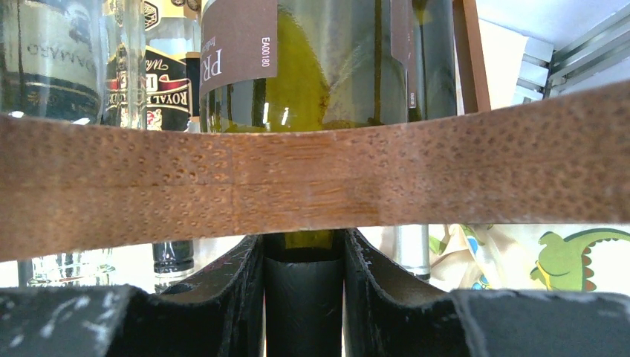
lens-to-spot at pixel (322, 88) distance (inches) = 3.7
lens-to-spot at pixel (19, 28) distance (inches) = 7.5
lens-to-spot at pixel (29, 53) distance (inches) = 7.4
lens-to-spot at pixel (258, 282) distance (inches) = 3.7
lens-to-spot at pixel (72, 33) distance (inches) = 8.1
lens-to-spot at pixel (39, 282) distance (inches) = 4.9
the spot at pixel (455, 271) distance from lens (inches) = 10.7
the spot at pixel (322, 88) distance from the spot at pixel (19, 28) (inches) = 8.4
